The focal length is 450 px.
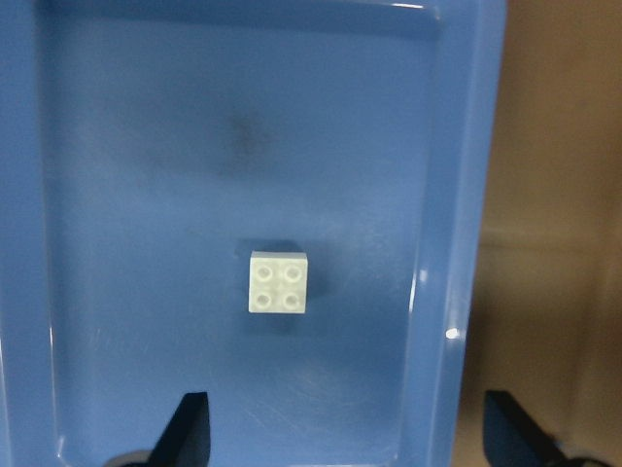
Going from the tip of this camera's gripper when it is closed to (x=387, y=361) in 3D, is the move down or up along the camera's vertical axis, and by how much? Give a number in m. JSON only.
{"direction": "down", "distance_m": 0.023}

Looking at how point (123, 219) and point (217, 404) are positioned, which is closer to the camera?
point (123, 219)

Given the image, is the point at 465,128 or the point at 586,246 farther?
the point at 586,246

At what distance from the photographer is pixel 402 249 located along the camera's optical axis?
0.275 m

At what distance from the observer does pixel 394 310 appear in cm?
28.2

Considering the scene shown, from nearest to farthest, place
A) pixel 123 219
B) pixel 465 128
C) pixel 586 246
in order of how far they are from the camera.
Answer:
pixel 465 128 → pixel 123 219 → pixel 586 246

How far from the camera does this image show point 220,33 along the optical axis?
246 mm

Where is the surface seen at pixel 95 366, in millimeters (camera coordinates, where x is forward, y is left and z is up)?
(273, 132, -79)

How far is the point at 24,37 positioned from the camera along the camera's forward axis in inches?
9.19

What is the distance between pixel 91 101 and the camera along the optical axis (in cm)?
24.7

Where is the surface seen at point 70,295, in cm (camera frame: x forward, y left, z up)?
(26.5, 14.3, -3.5)

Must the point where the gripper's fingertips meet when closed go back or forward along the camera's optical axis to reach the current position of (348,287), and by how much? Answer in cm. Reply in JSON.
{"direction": "forward", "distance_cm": 11.7}

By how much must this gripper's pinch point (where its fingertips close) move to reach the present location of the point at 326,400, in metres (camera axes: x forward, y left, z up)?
(0.129, 0.004, -0.048)

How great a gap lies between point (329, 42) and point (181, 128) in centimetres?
9.6

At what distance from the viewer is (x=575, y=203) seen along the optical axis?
279 mm

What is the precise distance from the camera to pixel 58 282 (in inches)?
10.35

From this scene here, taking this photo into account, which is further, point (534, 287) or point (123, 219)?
point (534, 287)

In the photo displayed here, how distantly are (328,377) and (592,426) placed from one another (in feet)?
0.616

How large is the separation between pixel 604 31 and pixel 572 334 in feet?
0.611

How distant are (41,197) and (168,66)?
0.103 metres

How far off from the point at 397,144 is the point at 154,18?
15.1 centimetres

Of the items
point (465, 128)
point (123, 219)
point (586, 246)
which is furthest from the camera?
point (586, 246)

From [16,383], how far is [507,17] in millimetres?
344

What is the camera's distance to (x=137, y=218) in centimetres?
26.0

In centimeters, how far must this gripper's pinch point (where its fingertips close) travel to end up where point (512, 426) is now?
5.6

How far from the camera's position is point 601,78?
0.872ft

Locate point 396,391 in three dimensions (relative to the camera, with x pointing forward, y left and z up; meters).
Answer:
(0.292, -0.054, -0.101)
